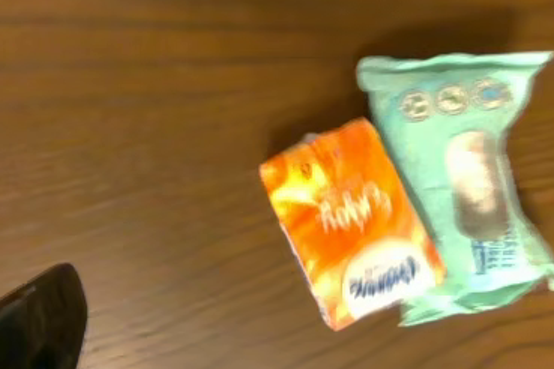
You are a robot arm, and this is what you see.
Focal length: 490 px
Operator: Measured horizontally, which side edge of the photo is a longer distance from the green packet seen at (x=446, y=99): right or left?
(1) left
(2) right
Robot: (1)
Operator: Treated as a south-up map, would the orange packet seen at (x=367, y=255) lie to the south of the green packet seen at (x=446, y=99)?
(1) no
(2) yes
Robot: (1)
